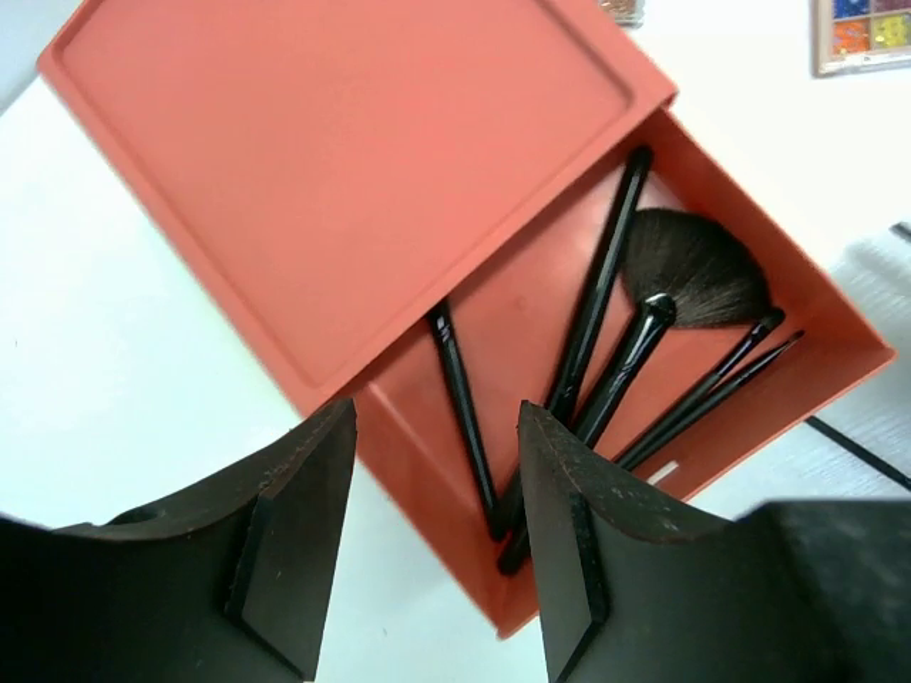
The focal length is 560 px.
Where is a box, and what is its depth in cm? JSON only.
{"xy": [349, 164], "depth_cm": 21.9}
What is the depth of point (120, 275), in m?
0.419
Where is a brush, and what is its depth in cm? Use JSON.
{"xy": [441, 323], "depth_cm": 27.6}
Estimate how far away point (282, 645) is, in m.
0.089
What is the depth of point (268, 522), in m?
0.082
